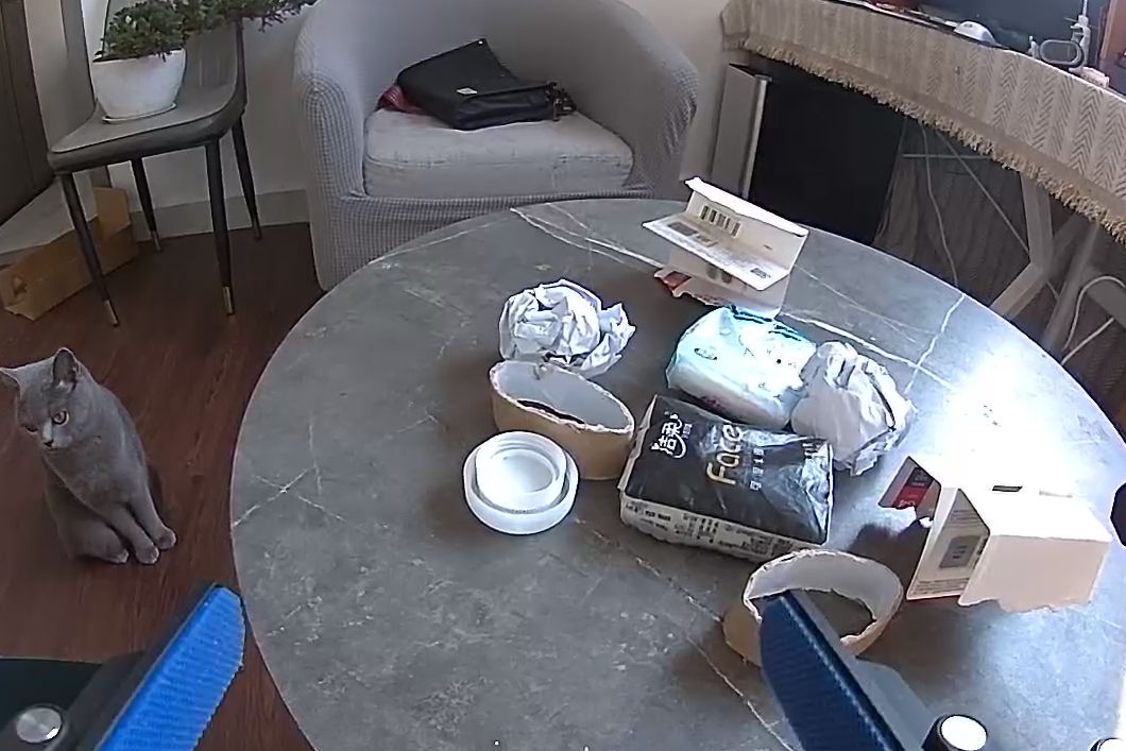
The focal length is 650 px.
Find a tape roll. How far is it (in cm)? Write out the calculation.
Pixel: (521, 483)
Endpoints: (462, 484), (578, 484)
Size in pixels = 578 - 462 = 116 px
Physical size ≈ 4.1 cm
Distance from the camera = focal length × physical size / size in pixels = 650 × 4.1 / 116 = 23.0 cm
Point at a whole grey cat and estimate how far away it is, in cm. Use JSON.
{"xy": [87, 446], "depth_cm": 66.3}
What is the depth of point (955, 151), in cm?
125.5
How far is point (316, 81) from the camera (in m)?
0.90
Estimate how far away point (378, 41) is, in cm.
123.6
